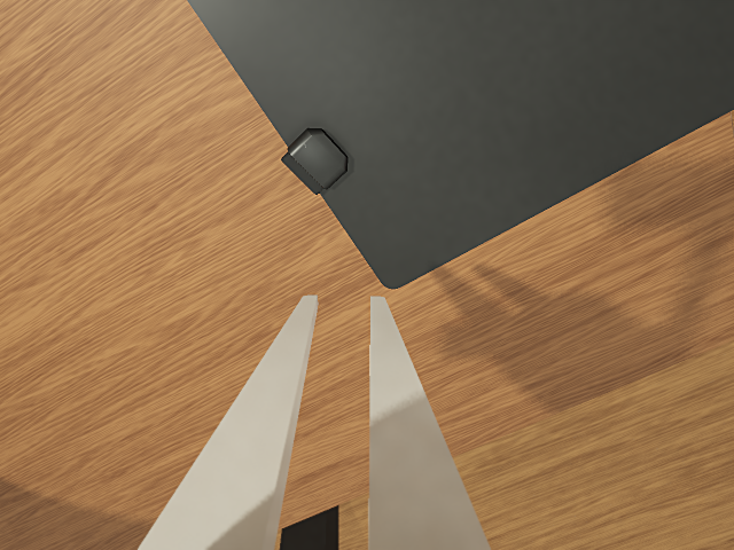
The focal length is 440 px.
delta to the plug located at 315,159 (gripper frame) - 24 mm to the left, then 26 mm up, then 121 mm forward
the spot at 621,15 depth estimate - 256 mm
fingertip approach distance the spot at 720,172 - 152 mm
the spot at 609,25 along-axis distance ahead of gripper - 145 mm
end effector lateral offset to the spot at 621,15 - 155 mm to the right
the spot at 609,25 left/right of gripper - Right
the spot at 720,172 sideways correction - 253 mm to the right
